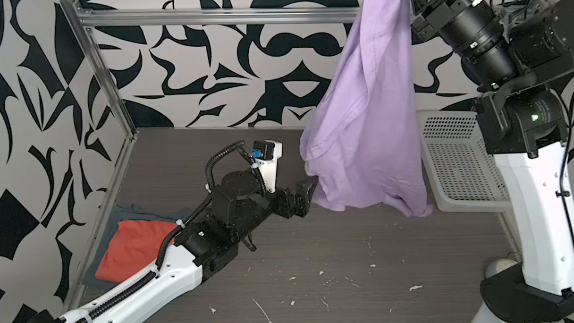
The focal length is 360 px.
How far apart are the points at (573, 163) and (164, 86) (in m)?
1.13
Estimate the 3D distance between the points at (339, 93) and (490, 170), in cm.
80.6
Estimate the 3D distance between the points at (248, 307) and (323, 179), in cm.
39.0
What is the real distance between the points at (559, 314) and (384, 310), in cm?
47.7
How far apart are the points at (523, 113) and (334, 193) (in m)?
0.35
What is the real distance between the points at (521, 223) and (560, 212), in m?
0.04
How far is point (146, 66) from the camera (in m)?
1.09
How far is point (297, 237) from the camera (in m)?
0.97
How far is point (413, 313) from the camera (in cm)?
85.2
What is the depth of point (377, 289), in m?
0.89
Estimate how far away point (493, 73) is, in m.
0.42
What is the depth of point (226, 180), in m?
0.56
